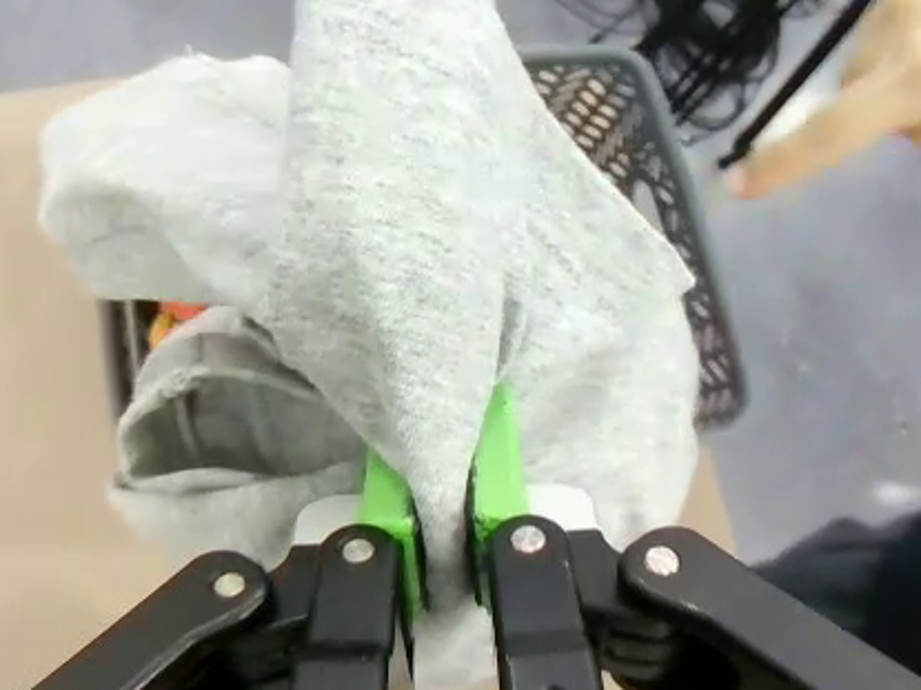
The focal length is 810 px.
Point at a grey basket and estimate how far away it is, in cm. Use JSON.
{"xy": [602, 94], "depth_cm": 47.8}
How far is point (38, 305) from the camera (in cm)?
43.9
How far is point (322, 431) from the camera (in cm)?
14.5
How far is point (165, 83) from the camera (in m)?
0.156
